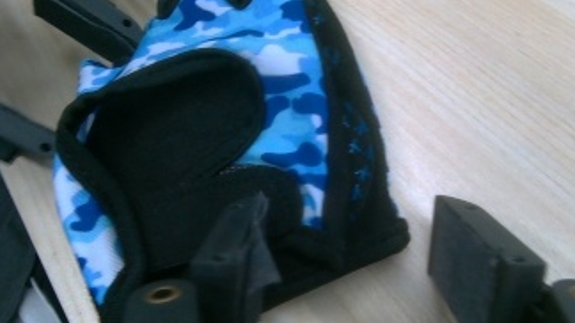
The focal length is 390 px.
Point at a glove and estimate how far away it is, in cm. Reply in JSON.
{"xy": [231, 116], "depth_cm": 9.8}
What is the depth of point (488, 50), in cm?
12.9
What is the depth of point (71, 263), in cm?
13.6
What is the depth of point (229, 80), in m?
0.10
